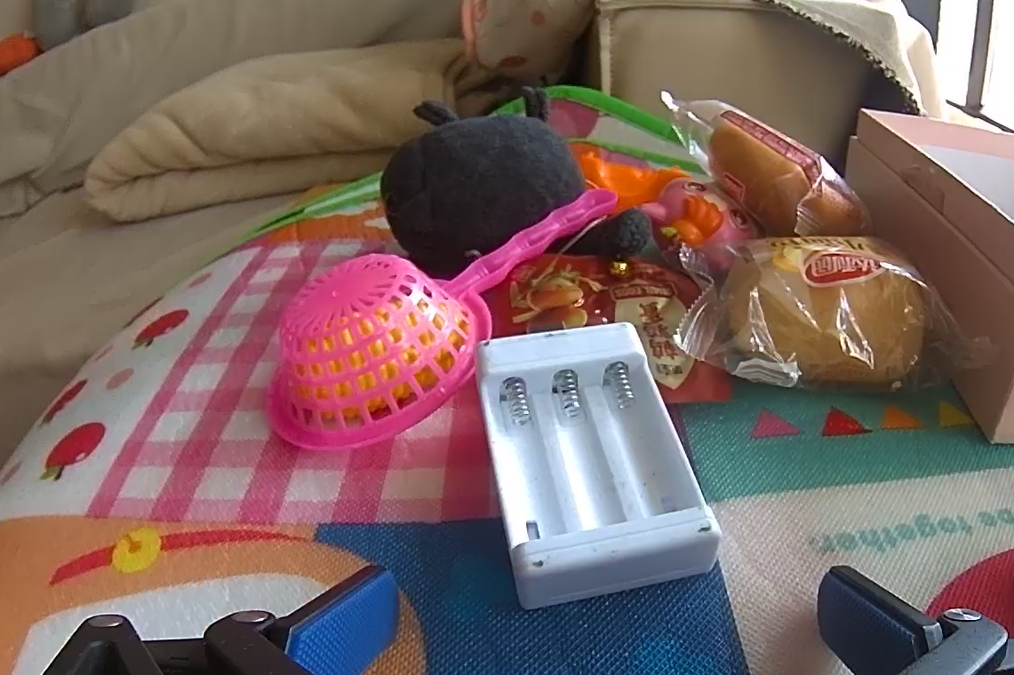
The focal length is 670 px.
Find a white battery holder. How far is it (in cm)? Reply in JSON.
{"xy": [592, 460], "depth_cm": 17.5}
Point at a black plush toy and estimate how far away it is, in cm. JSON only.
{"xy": [484, 182], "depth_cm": 25.2}
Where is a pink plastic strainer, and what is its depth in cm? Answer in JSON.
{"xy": [376, 348], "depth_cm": 18.8}
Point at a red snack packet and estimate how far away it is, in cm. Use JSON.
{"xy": [601, 298], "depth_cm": 23.5}
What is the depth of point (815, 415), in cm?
21.1
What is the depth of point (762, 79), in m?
0.407
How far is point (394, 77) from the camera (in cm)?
55.7
